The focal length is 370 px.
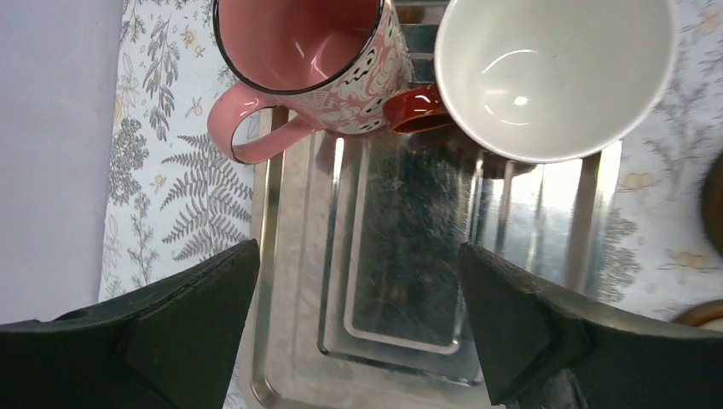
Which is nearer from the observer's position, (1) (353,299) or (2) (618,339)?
(2) (618,339)

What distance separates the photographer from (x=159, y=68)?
325 millimetres

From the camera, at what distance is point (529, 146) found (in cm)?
20.4

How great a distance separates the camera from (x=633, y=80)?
17.9cm

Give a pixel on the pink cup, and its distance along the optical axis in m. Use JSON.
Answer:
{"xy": [307, 43], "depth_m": 0.261}

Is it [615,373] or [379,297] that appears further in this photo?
[379,297]

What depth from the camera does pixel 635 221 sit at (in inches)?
9.70

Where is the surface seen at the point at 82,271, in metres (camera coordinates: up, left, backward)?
(-0.059, 0.262, -0.338)

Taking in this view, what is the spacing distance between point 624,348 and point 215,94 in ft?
1.080

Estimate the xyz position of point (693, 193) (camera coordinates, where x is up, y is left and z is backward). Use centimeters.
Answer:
(1.0, -21.7, -23.8)

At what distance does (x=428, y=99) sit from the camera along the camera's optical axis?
0.665 feet

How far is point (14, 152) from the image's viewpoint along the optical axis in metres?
0.273

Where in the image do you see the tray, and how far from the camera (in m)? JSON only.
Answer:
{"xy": [409, 256], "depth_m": 0.282}

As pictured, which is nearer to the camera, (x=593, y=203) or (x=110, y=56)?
(x=593, y=203)

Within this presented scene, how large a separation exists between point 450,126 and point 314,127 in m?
0.100

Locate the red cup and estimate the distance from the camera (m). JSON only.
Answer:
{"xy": [554, 68], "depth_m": 0.238}

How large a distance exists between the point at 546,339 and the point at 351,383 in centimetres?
24.9

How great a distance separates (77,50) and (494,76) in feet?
1.114

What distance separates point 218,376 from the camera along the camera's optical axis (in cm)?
11.0

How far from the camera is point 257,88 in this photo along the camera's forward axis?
175 mm
